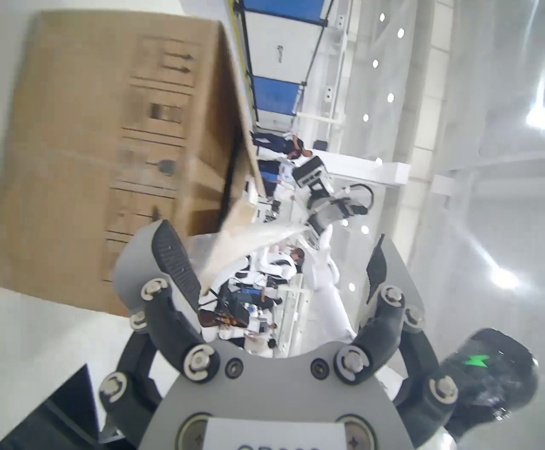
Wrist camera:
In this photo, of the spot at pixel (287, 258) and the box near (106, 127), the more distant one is the spot at pixel (287, 258).
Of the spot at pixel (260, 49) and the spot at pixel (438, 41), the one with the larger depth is the spot at pixel (438, 41).
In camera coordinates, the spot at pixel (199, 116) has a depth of 14 cm.
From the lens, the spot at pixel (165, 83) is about 14 cm away.
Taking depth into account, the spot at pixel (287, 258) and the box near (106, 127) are 204 cm apart.
